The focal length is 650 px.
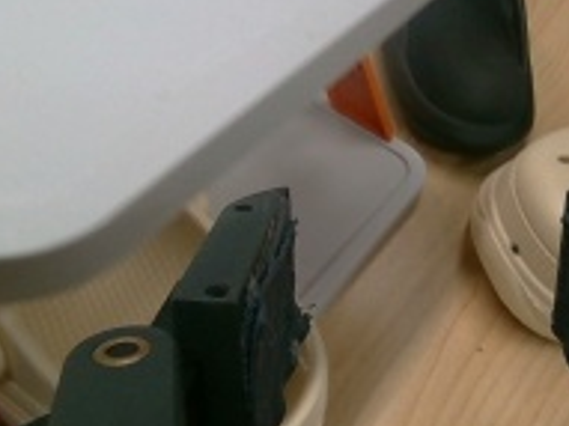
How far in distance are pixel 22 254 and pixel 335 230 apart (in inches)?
8.81

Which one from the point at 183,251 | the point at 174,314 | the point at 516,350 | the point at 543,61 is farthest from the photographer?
the point at 543,61

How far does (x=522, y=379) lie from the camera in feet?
0.92

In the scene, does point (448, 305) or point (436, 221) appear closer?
point (448, 305)

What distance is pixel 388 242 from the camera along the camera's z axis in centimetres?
32.1

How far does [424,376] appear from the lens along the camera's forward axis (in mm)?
277

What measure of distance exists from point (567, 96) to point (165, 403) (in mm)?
419

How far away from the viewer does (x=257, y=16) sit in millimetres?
141

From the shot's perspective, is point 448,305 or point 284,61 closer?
point 284,61

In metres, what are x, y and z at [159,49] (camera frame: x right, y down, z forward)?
(-0.024, -0.032, 0.131)

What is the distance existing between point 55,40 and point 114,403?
8.9 cm

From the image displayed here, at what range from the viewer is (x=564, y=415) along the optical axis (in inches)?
10.72

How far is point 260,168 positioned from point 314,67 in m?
0.20

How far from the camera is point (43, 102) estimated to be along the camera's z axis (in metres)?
0.12

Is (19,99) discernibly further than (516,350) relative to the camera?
No

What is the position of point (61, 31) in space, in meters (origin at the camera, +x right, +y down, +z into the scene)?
(-0.043, -0.035, 0.132)

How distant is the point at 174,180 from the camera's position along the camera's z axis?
0.11 m

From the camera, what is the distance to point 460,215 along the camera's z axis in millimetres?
339

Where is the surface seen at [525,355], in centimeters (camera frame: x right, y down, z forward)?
(11.3, 6.7, 28.9)

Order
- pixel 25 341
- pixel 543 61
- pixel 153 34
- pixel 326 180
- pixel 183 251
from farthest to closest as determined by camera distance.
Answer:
pixel 543 61
pixel 326 180
pixel 183 251
pixel 25 341
pixel 153 34

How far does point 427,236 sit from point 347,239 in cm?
4.7

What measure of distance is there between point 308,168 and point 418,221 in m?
0.06

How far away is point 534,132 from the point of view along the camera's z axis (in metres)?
0.39
